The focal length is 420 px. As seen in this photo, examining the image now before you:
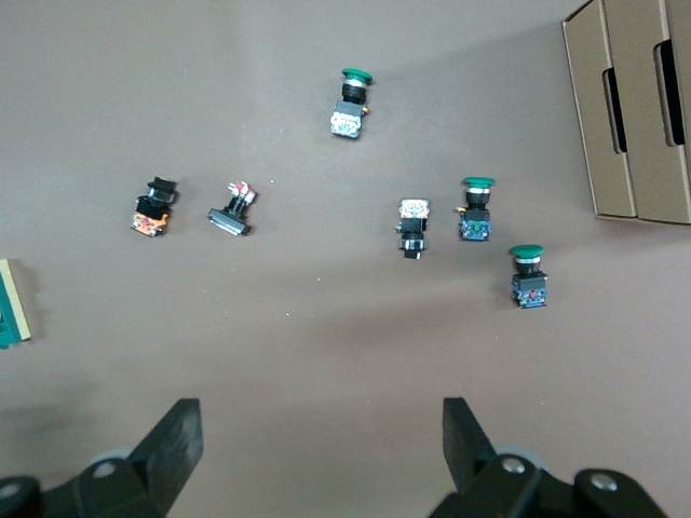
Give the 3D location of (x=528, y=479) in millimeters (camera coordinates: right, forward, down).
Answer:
(43, 99, 53)

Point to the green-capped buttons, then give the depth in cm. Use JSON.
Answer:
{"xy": [475, 208], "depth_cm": 53.2}

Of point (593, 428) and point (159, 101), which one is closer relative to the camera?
point (159, 101)

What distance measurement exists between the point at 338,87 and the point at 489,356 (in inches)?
16.23

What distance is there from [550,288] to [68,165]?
2.215ft

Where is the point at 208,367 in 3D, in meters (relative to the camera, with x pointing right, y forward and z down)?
(-0.203, 0.606, 0.155)

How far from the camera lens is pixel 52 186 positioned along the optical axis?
57.4 centimetres

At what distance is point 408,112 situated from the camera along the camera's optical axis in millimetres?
529

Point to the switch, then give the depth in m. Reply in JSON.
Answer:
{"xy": [13, 303], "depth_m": 0.594}

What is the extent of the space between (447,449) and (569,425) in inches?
21.65

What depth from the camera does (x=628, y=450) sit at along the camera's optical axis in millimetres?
587

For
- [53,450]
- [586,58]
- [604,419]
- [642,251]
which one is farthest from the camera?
[53,450]

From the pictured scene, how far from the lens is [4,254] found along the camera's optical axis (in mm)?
595

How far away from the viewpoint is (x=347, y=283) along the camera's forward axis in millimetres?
572

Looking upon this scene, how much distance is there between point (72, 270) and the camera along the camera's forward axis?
0.593 metres

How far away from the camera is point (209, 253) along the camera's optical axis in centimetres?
57.6

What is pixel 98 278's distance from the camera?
0.593 metres

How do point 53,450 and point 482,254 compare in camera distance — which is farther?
point 53,450

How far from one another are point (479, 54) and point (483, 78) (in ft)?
0.094
